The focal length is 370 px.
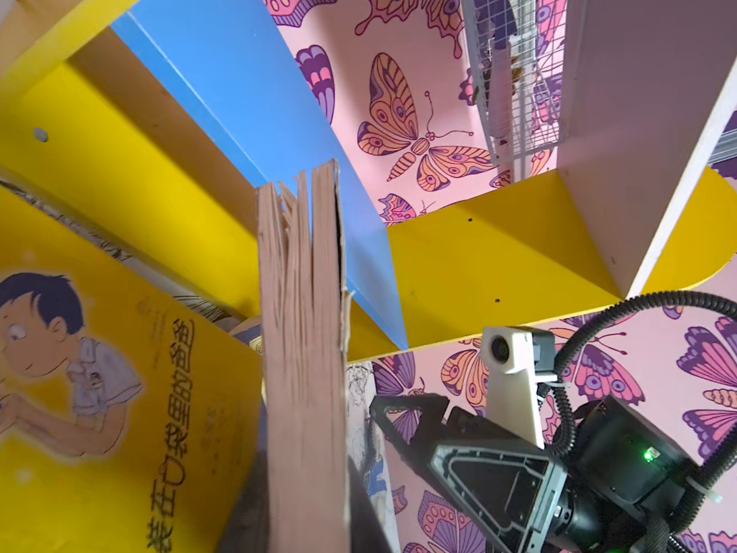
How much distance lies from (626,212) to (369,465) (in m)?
0.50

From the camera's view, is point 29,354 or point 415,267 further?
point 415,267

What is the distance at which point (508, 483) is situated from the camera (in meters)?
0.27

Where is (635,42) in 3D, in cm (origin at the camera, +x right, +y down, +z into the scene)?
(18.8, -15.8, 30.2)

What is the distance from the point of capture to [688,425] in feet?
2.42

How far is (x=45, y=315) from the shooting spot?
0.529 ft

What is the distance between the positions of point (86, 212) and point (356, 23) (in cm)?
42.3

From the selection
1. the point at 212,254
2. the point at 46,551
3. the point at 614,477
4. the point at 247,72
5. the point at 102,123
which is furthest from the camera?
the point at 212,254

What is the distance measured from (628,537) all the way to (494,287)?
0.28 meters

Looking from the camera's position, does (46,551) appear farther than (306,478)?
Yes

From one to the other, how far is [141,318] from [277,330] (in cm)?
17.3

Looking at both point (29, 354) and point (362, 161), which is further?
point (362, 161)

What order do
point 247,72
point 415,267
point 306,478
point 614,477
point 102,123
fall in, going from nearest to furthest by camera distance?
point 306,478
point 247,72
point 102,123
point 614,477
point 415,267

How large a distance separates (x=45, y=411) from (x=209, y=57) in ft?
0.64

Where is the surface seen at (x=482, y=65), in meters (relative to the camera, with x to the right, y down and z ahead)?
(0.117, -0.211, 0.419)

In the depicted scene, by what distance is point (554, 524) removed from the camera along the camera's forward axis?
1.042 ft

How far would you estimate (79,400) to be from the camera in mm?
162

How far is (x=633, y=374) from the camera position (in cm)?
78.1

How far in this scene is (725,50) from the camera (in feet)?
0.76

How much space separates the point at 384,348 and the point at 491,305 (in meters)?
0.16

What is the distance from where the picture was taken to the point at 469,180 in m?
0.83

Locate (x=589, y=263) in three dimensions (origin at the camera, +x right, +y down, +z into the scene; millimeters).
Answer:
(270, -17, 528)

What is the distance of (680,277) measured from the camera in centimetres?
48.2
